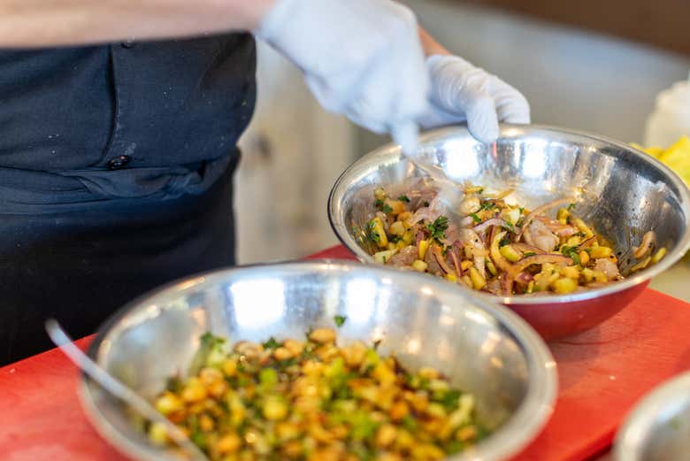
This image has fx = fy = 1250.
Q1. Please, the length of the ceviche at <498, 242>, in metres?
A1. 0.238

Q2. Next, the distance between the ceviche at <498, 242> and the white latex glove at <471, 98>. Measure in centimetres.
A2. 14.3

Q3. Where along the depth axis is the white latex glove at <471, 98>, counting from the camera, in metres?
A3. 1.085

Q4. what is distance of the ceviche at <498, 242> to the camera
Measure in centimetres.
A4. 101.5

